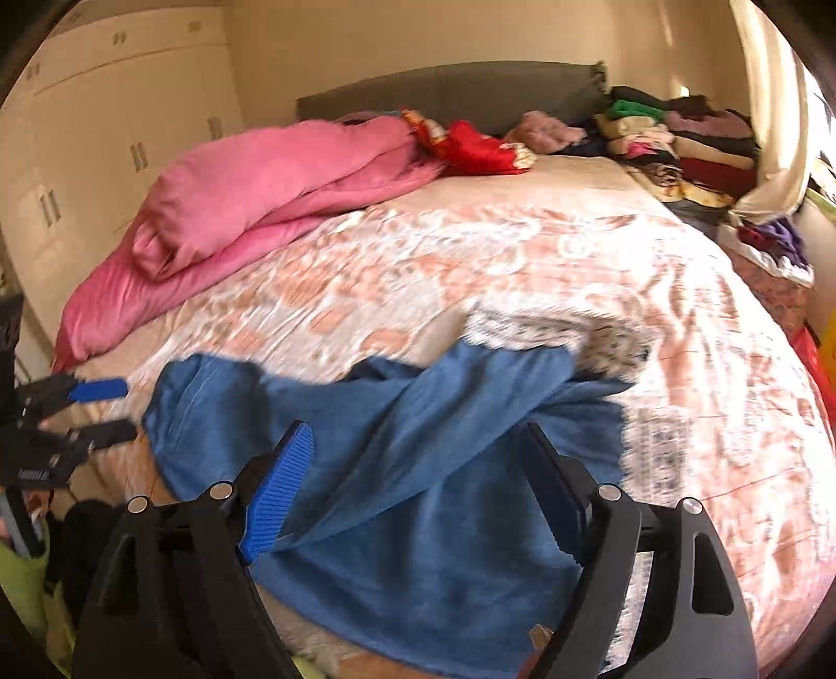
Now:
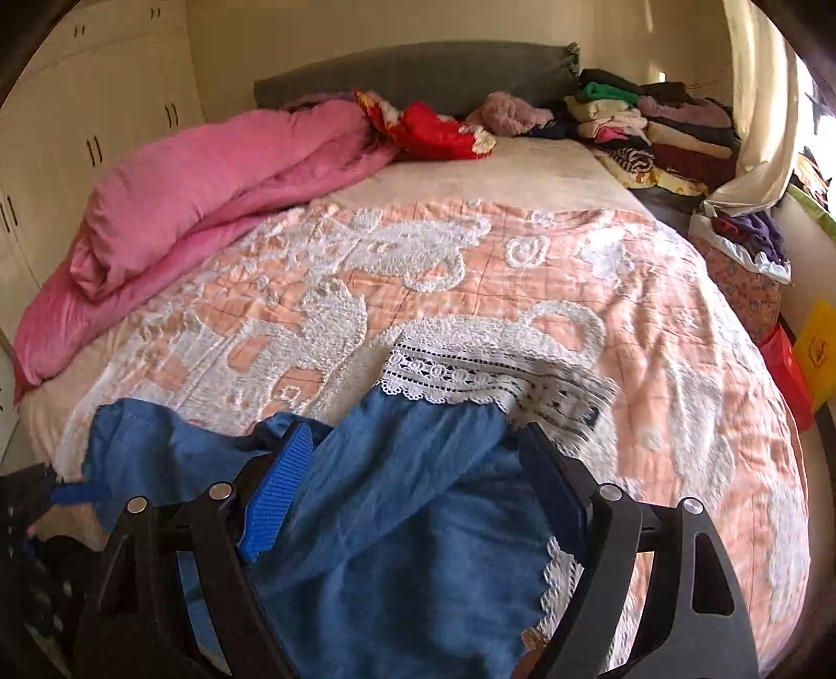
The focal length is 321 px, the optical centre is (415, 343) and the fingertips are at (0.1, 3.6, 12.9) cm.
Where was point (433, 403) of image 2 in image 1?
[512, 350]
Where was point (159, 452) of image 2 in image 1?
[240, 397]
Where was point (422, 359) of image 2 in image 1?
[498, 319]
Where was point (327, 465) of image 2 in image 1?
[426, 395]
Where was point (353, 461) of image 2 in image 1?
[450, 390]
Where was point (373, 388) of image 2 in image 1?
[458, 340]
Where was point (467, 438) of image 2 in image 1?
[545, 372]
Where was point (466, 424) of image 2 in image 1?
[543, 362]
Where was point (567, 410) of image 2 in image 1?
[624, 349]
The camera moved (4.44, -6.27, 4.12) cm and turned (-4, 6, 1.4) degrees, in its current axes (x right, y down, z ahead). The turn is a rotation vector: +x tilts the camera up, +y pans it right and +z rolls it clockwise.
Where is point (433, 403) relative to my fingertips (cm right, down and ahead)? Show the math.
In image 1: (512, 350)
Lens distortion: small
Without the rotation = (512, 350) rotated by (4, -6, -1.4) degrees = (476, 326)
Shift in y = 326 − 403 = -77 px
Pixels from centre = 326 − 343 = -17 px
Depth = (focal length × move down − pixels from centre × move ahead) / shift = (321 × (-6.27) − (-17) × 4.12) / (-77) = (-2012.67 − (-70.04)) / (-77) = -1942.63 / (-77) = 25.2 cm
Right of the camera = (x − centre x) × depth / focal length = (433 − 415) × 25.2 / 321 = 1.4 cm
Down from the camera = (y − centre y) × depth / focal length = (403 − 343) × 25.2 / 321 = 4.7 cm
Offset = (right, down, depth) − fingertips = (1.4, 4.7, 25.2) − (0.1, 3.6, 12.9) = (1.3, 1.1, 12.3) cm
Between the fingers? no
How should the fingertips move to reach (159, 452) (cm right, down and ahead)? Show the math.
In image 1: (240, 397)
Lens distortion: too large to triangulate
Estimated depth ≈ 21.4 cm
Right of the camera ≈ -23.8 cm
Down from the camera ≈ 10.1 cm
Offset = (right, down, depth) − fingertips = (-23.8, 10.1, 21.4) − (0.1, 3.6, 12.9) = (-23.9, 6.5, 8.5) cm
Between the fingers? no
